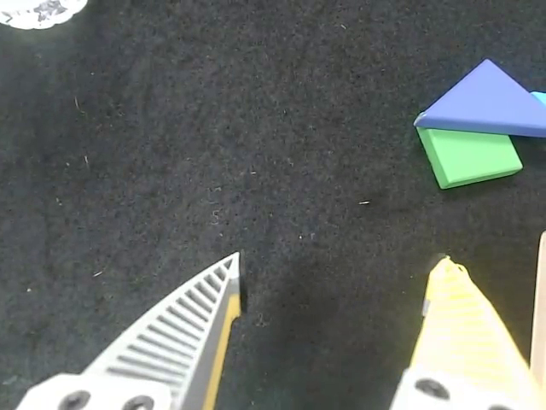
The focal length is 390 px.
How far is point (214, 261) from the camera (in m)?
0.159
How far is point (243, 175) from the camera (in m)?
0.171
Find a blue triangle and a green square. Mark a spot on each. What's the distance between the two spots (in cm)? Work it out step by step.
Blue triangle: pixel (488, 102), depth ≈ 16.5 cm
Green square: pixel (463, 158), depth ≈ 16.6 cm
Difference across the image ≈ 2.5 cm
Depth difference = 16.6 − 16.5 = 0.1 cm
Total distance = √(difference across the image² + depth difference²) = √(2.5² + 0.1²) = 2.5 cm
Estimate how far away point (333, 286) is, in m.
0.158
